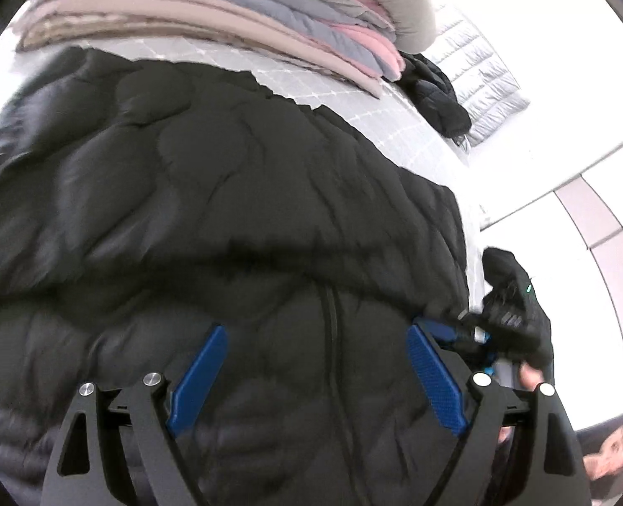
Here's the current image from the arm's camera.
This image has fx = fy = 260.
How far from the camera would you say pixel (x=497, y=396) is?
[1] 0.06 meters [2] 0.02 meters [3] 0.03 meters
[1]
Checking: how far is the black jacket at (x=233, y=202) from my camera right now?
[1] 0.09 meters [2] 0.18 meters
[2]
camera to pixel (x=529, y=176) distance pls
[1] 0.97 meters [2] 2.05 meters [3] 1.41 meters
[3]
If I'm looking through this camera, how far away is pixel (x=409, y=73)?
[1] 0.89 meters [2] 2.13 meters [3] 1.37 meters [4] 0.57 meters
[1]
